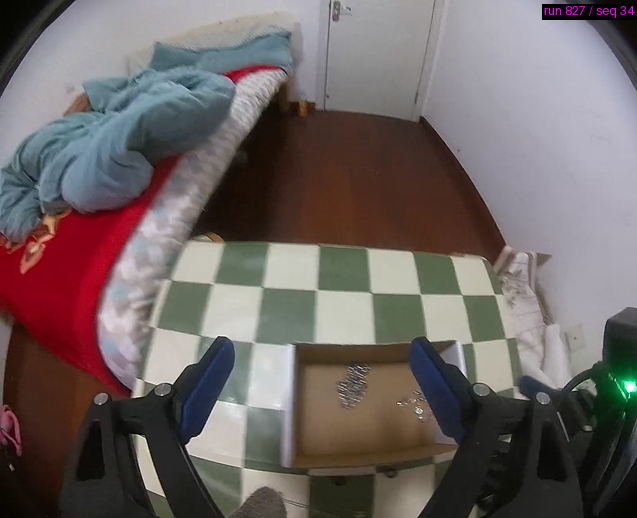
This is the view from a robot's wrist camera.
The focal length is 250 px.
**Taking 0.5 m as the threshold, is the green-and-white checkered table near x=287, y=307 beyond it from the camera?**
no

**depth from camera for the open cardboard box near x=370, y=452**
approximately 0.22 m

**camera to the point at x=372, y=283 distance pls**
approximately 0.35 m

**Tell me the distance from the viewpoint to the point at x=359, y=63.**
approximately 1.44 m

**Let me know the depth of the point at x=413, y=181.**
approximately 1.29 m

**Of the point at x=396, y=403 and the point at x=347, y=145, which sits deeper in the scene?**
the point at x=347, y=145

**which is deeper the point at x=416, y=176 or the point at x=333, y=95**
the point at x=333, y=95

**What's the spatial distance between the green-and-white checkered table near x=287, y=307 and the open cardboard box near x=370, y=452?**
approximately 0.22 m

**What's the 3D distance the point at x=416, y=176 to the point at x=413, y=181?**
approximately 0.08 m

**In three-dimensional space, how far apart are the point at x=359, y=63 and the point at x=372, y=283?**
approximately 2.05 m

